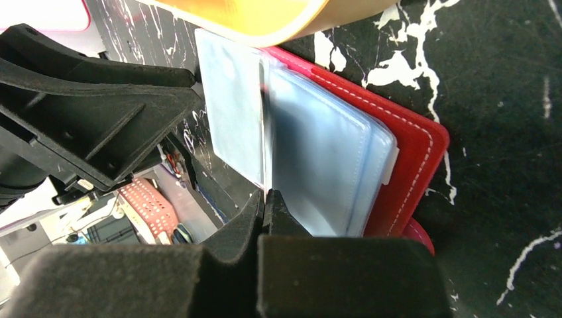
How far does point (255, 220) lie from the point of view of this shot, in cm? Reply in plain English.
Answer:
From where the picture was taken, point (255, 220) is about 9.8 centimetres away.
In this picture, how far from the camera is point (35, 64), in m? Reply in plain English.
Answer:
Point (35, 64) is at a depth of 0.195 metres.
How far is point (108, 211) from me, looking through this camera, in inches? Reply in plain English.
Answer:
The camera is separated from point (108, 211) by 53.0 inches.
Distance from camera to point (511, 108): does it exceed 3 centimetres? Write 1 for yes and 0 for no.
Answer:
1
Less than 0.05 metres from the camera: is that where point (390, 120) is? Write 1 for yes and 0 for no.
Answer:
0
